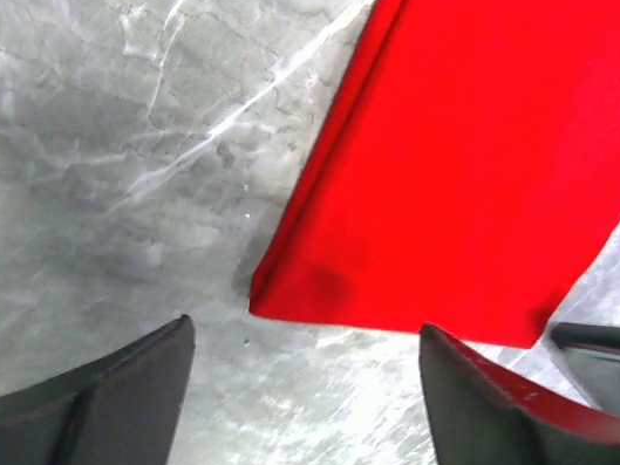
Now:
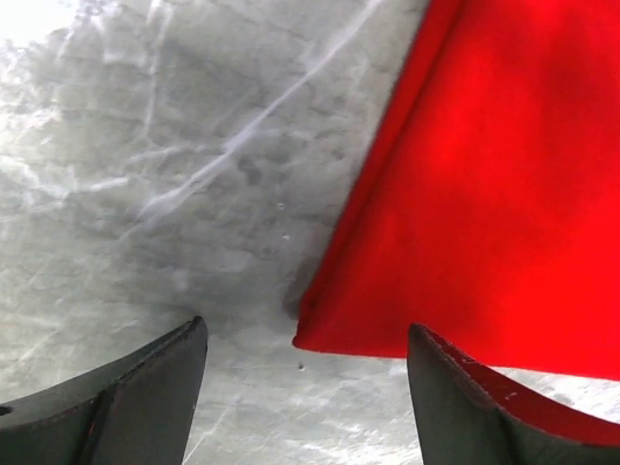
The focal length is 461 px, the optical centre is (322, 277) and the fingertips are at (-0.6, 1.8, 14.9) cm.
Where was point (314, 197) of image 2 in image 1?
[272, 181]
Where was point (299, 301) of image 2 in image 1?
[252, 275]
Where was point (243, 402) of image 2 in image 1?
[193, 382]
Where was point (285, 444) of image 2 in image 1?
[225, 427]
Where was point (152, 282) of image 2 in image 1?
[129, 256]
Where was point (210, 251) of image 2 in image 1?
[184, 226]
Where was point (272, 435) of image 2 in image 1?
[215, 417]
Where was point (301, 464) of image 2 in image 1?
[237, 449]
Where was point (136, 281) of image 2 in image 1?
[115, 255]
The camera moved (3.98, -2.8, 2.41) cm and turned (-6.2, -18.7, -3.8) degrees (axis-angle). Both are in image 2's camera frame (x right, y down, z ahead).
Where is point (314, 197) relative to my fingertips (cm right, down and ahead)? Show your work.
In image 1: (272, 181)
Lens distortion: small
Corrected for the turn = (272, 181) rotated by (6.2, 18.7, 3.8) degrees = (434, 126)
Parallax in x = 434 - 314 = 120 px
Pixels from centre = 434 - 322 = 112 px
Depth = (focal length * move right - pixels from centre * move ahead) / parallax = (461 * 3.98 - 112 * 2.41) / 120 = (1834.78 - 269.92) / 120 = 1564.86 / 120 = 13.0 cm
Right of the camera = (x - centre x) * depth / focal length = (314 - 322) * 13.0 / 461 = -0.2 cm
Down from the camera = (y - centre y) * depth / focal length = (197 - 277) * 13.0 / 461 = -2.3 cm
Offset = (right, down, depth) - fingertips = (-0.2, -2.3, 13.0) - (-0.6, 1.8, 14.9) = (0.4, -4.1, -1.9) cm
Between the fingers? no
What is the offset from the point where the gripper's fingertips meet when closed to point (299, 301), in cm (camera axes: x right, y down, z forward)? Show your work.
In image 1: (252, 275)
Lens distortion: small
Corrected for the turn = (252, 275) rotated by (6.2, 18.7, 3.8) degrees = (406, 225)
Parallax in x = 406 - 299 = 107 px
Pixels from centre = 406 - 322 = 84 px
Depth = (focal length * move right - pixels from centre * move ahead) / parallax = (461 * 3.98 - 84 * 2.41) / 107 = (1834.78 - 202.44) / 107 = 1632.34 / 107 = 15.3 cm
Right of the camera = (x - centre x) * depth / focal length = (299 - 322) * 15.3 / 461 = -0.8 cm
Down from the camera = (y - centre y) * depth / focal length = (301 - 277) * 15.3 / 461 = 0.8 cm
Offset = (right, down, depth) - fingertips = (-0.8, 0.8, 15.3) - (-0.6, 1.8, 14.9) = (-0.2, -1.0, 0.4) cm
Between the fingers? maybe
